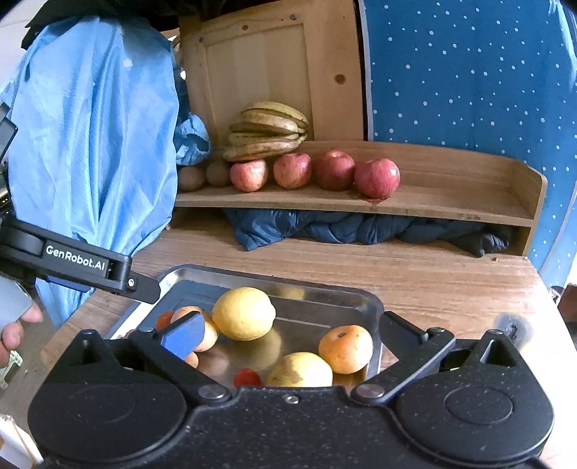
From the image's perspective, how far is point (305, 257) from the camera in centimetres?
40.0

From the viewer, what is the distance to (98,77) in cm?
28.4

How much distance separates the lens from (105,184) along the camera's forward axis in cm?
36.4

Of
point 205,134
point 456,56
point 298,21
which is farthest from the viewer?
point 205,134

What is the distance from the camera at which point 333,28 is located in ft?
1.098

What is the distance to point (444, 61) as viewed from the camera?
304 millimetres

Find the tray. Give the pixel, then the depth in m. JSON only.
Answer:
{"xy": [364, 299], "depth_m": 0.296}

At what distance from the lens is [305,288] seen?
32.2 cm

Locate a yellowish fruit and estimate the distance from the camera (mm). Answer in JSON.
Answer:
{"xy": [299, 371], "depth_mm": 187}

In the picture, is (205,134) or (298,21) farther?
(205,134)

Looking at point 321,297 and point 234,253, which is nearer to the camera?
point 321,297

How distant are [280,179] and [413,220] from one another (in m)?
0.224

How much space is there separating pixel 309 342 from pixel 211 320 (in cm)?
10.4

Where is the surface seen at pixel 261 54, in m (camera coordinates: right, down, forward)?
(-0.055, -0.353, 0.397)

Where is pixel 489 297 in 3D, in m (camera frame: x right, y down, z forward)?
(0.257, 0.064, 0.278)

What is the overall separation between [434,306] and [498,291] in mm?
108

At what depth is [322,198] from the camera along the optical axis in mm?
406

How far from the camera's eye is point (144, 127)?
41.3cm

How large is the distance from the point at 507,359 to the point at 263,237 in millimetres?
394
